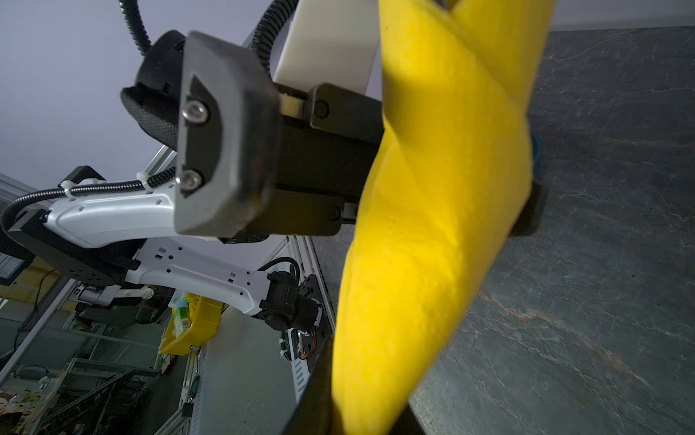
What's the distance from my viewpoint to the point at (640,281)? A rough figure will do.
0.26m
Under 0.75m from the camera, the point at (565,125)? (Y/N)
Y
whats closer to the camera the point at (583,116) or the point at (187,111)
The point at (187,111)
